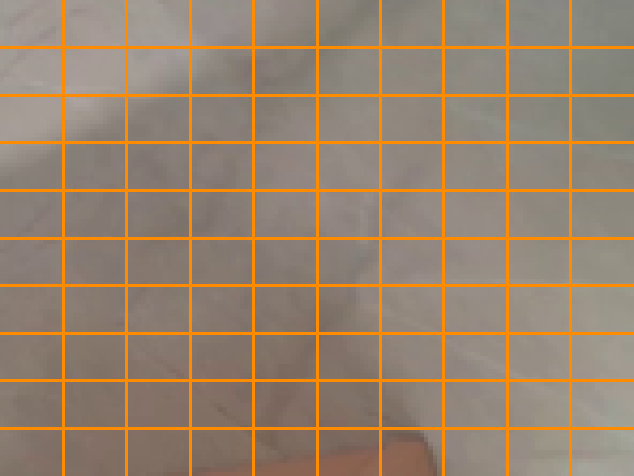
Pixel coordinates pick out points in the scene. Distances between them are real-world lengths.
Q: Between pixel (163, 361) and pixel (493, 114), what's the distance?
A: roughly 85 mm
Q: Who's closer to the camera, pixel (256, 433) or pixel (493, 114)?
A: Pixel (493, 114) is closest.
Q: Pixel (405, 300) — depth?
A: Looks like 163 mm.
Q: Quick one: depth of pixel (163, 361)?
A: Pixel (163, 361) sits about 191 mm away.
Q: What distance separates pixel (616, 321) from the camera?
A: About 148 mm from the camera.
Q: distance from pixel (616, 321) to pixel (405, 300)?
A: That's roughly 34 mm.
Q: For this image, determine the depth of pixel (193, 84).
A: Roughly 174 mm.
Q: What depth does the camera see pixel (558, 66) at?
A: 145 mm, roughly.
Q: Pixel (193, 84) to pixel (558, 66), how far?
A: They're about 66 mm apart.
